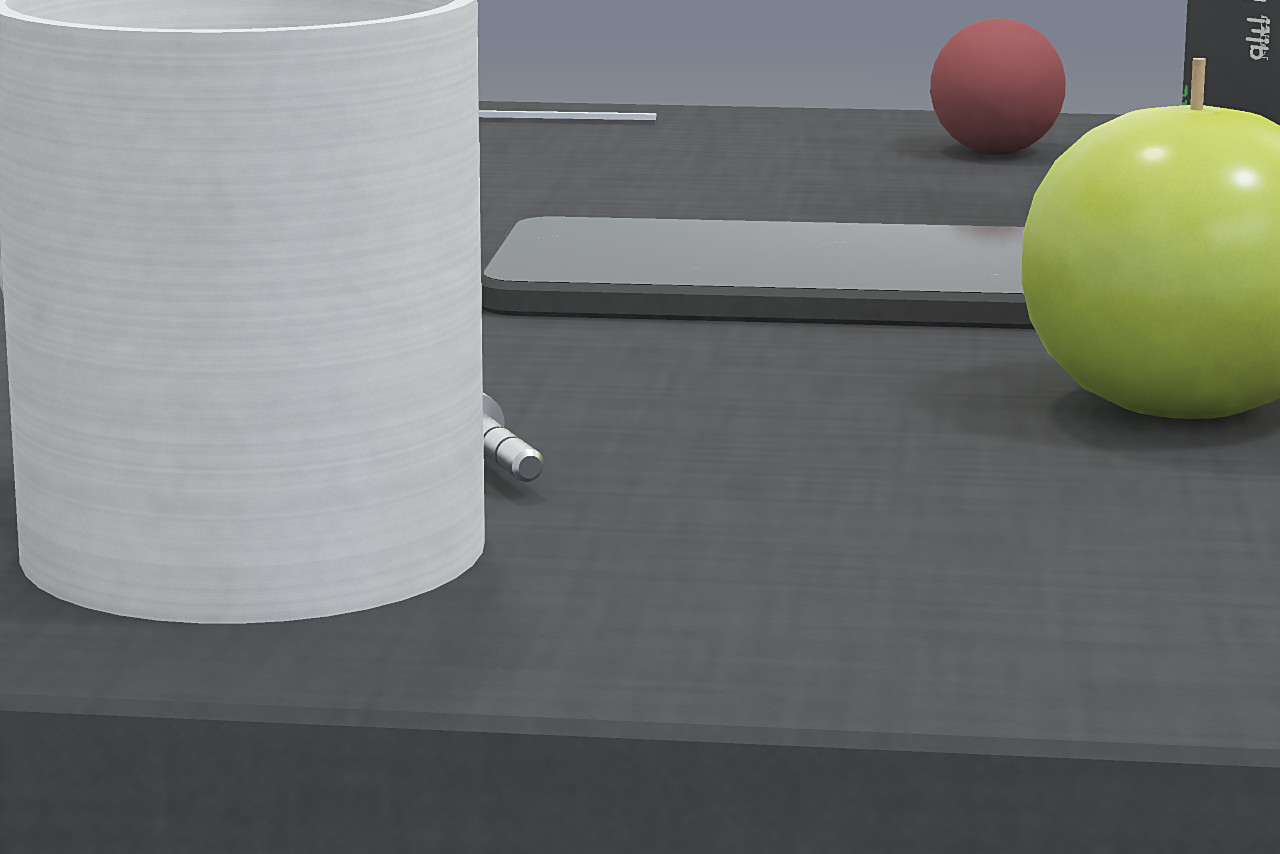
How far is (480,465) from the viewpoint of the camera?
51.5 cm

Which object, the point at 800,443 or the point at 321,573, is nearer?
the point at 321,573

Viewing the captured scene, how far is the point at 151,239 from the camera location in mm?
468

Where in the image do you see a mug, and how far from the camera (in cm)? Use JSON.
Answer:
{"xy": [242, 302], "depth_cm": 47.0}

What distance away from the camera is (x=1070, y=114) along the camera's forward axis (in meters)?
0.944

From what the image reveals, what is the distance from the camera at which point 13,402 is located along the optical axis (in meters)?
0.501

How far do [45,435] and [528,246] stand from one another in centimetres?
24.5

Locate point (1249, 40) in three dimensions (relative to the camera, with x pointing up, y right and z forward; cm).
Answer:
(9.5, 15.0, 73.0)

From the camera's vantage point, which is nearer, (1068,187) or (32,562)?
(32,562)

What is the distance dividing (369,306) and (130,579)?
60mm

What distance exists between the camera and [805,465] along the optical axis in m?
0.571

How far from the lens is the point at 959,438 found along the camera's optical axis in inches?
23.20

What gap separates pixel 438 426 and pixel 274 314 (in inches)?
1.52

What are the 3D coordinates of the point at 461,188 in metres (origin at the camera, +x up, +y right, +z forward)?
(0.040, -0.030, 0.493)

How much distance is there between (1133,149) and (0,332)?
26.0cm

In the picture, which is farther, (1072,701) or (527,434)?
(527,434)

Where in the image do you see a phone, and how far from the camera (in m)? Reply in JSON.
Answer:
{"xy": [759, 272], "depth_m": 0.693}

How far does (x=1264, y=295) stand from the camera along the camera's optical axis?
0.570m

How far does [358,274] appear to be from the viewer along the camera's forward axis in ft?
1.561
